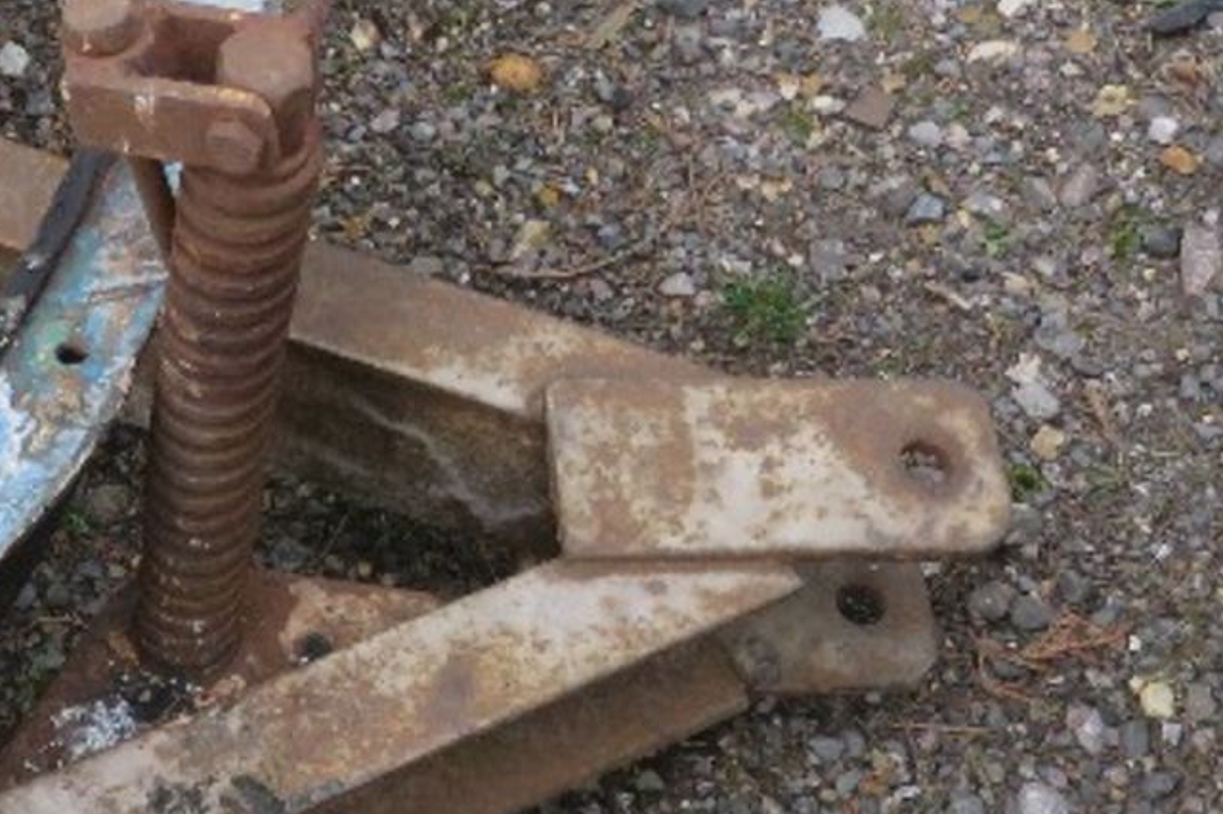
Relative to the camera, the rusty screw jack @ (x=214, y=281) sits at a depth of 108.8 cm.
